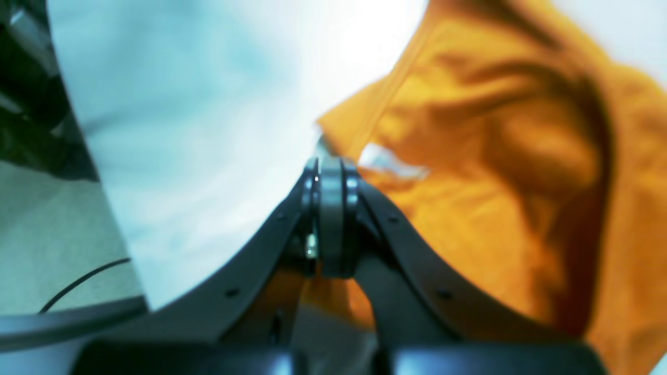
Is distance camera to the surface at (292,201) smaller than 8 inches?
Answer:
Yes
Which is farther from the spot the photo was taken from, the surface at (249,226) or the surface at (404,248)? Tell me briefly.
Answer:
Looks like the surface at (249,226).
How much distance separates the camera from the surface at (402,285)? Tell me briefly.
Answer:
The camera is 2.7 inches from the surface at (402,285).
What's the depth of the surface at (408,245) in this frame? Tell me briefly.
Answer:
Estimated at 3.0 inches.
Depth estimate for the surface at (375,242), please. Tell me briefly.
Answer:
About 3.3 inches from the camera.
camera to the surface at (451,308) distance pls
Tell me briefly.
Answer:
Maybe 2.2 inches.
